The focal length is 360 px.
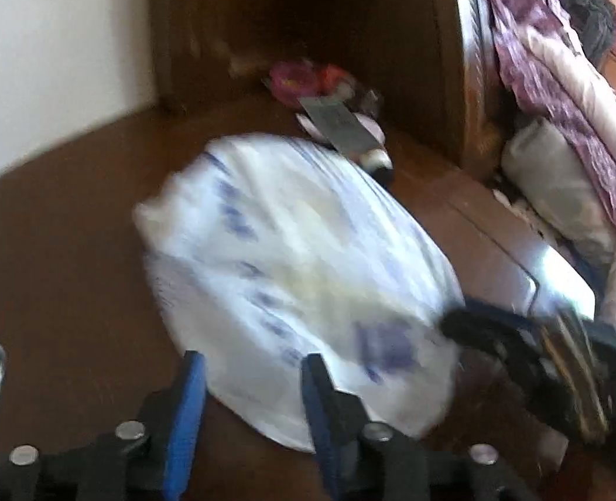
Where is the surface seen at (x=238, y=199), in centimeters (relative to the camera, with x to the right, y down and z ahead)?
(-2.7, -2.1, 14.0)

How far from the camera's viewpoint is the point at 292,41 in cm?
32.8

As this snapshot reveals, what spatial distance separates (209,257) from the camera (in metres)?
0.128

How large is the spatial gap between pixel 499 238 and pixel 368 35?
213mm

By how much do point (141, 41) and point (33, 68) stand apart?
0.092m

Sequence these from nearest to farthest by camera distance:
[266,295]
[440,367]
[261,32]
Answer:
[266,295]
[440,367]
[261,32]

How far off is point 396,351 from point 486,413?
69 millimetres

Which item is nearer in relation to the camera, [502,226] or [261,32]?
[502,226]

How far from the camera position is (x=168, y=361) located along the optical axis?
0.146 metres

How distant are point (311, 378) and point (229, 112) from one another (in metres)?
0.250

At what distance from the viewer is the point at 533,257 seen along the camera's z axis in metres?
0.245

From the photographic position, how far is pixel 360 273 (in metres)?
0.150

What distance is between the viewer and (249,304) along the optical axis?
5.00 inches

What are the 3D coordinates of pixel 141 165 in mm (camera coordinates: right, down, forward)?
(-114, -61, 225)

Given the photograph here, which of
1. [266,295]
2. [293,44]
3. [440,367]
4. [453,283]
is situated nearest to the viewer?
[266,295]

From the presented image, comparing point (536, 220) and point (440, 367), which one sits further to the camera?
point (536, 220)

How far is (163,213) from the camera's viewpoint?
0.131 meters

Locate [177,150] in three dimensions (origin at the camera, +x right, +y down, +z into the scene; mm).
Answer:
(-93, -74, 241)

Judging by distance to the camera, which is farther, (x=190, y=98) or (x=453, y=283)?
(x=190, y=98)

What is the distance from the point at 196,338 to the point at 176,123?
202 millimetres

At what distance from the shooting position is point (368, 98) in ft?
0.991

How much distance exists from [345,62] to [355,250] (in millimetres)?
255

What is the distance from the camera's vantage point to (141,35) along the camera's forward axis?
22.9cm
